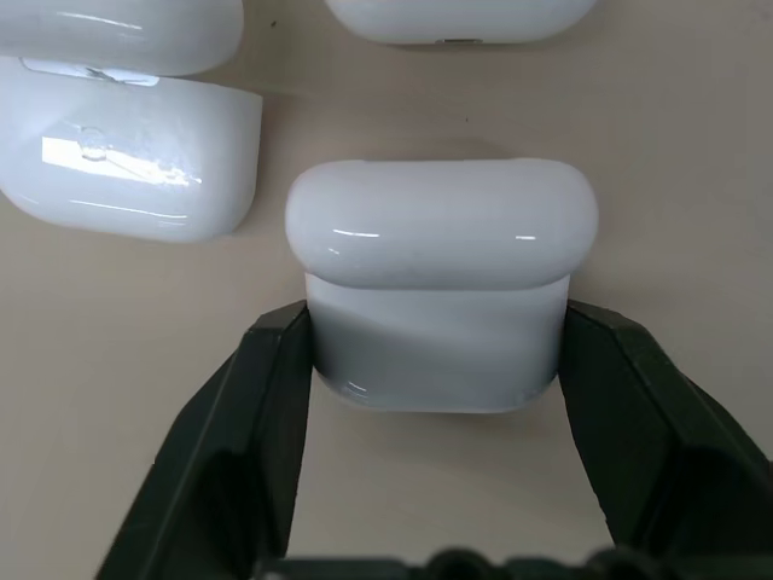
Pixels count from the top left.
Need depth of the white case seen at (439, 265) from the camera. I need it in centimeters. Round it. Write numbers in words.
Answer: Eight centimetres.
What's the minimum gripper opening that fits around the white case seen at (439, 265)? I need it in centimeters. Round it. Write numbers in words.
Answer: Five centimetres.
